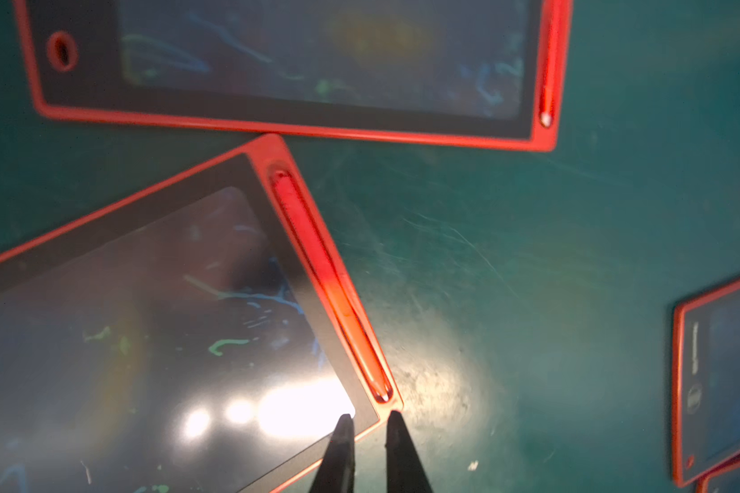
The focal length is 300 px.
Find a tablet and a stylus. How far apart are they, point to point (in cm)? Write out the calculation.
Tablet: pixel (165, 354), depth ≈ 12.6 cm
Stylus: pixel (287, 194), depth ≈ 12.8 cm
Offset in the image plane ≈ 8.0 cm
Depth offset = 12.8 - 12.6 = 0.2 cm
Distance = sqrt(offset in the image plane^2 + depth offset^2) = sqrt(8.0^2 + 0.2^2) = 8.0 cm
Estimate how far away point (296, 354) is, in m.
0.14
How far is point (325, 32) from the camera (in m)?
0.12
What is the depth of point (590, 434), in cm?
20.1
